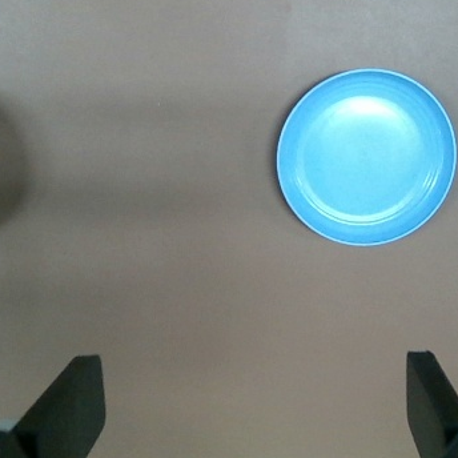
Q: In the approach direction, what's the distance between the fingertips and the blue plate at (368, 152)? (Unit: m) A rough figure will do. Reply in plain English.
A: 0.42 meters ahead.
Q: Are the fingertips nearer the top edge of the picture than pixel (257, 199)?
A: No.
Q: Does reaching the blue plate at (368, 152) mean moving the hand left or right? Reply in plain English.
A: Pretty sure it's right.
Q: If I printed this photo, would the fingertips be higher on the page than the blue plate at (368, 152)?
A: No.
